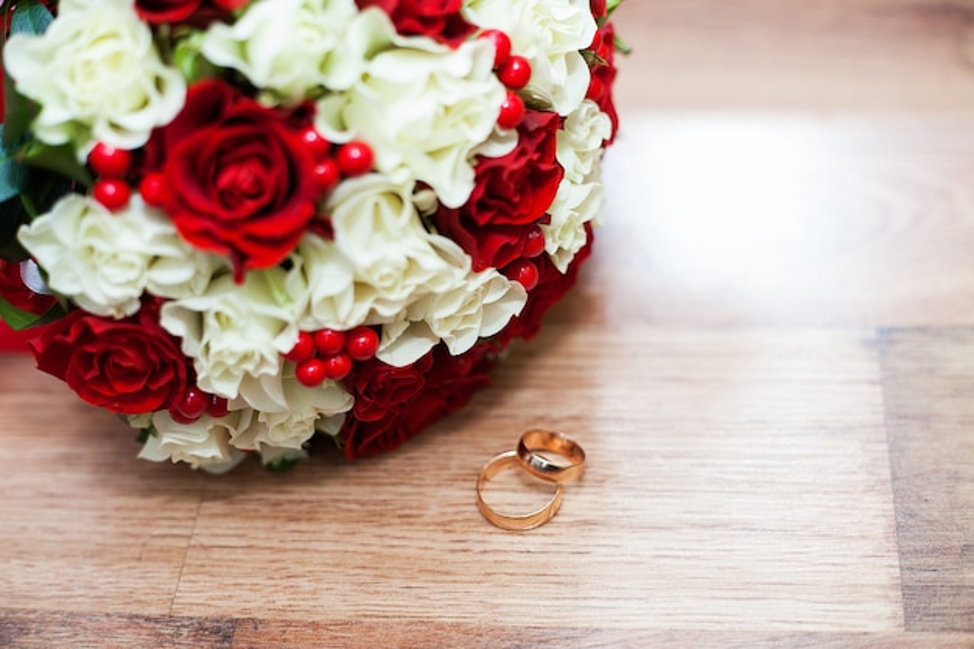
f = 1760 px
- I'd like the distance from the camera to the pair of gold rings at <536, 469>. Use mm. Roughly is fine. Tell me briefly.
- Somewhere near 465 millimeters.
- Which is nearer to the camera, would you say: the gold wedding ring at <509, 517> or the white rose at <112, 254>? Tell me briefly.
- The white rose.
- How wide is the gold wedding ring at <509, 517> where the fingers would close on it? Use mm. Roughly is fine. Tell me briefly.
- Approximately 21 millimeters.
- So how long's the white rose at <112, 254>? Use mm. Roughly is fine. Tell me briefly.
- 43 millimeters.
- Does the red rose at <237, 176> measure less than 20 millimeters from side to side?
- no
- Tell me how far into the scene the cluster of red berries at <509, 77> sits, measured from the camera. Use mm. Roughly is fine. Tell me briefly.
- Around 408 millimeters.
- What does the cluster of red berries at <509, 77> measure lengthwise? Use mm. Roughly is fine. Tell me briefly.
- Best guess, 22 millimeters.
